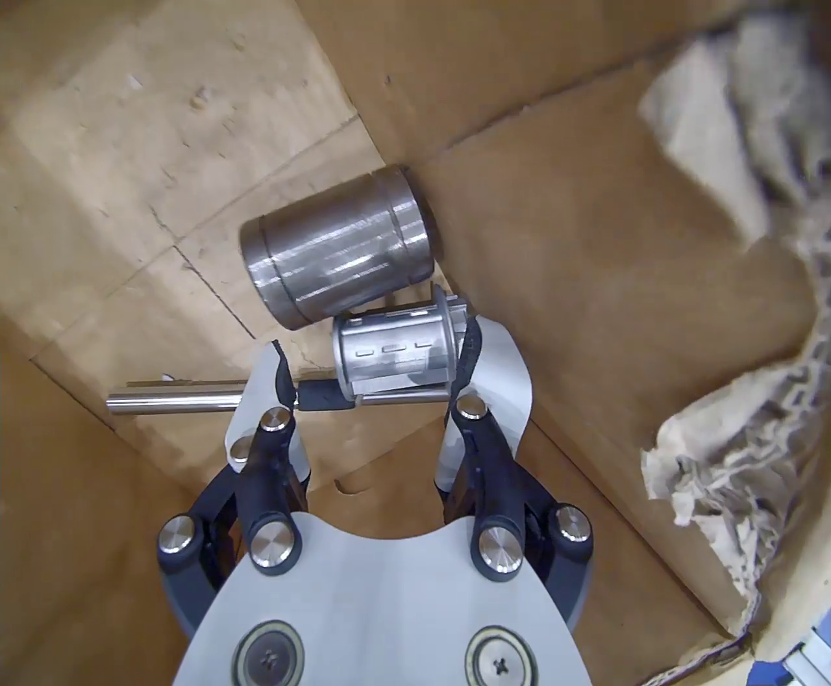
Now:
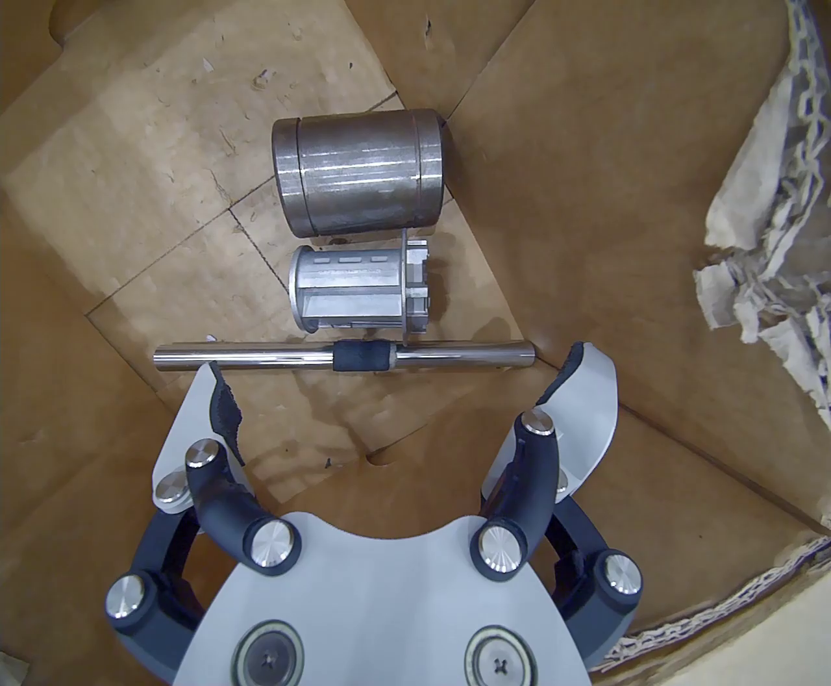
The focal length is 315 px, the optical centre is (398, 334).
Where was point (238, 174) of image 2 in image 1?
[181, 208]
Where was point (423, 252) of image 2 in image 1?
moved
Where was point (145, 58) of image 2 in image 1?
[62, 76]
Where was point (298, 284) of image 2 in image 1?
moved
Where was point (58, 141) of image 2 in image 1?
out of view
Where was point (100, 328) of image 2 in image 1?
[48, 371]
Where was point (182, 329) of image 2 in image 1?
[136, 369]
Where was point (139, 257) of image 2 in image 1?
[80, 299]
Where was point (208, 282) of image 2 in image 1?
[159, 323]
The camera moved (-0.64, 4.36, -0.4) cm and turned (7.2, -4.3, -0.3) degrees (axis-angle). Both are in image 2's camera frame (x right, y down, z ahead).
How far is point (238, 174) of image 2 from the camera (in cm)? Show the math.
Same point in image 1: (181, 208)
Lens distortion: small
Without the rotation = (181, 208) rotated by (-7.2, 4.3, 0.3) degrees = (222, 256)
Parallax in y = 256 − 174 = 82 px
Pixels from centre = 256 − 334 = -78 px
Depth = (focal length × move down − pixels from centre × move ahead) / parallax = (315 × 4.36 − (-78) × (-0.4)) / 82 = (1373.4 − 31.2) / 82 = 1342.2 / 82 = 16.4 cm
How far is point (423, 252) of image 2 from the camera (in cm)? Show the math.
Same point in image 1: it moved, so can't triangulate
Estimated depth ≈ 14.0 cm
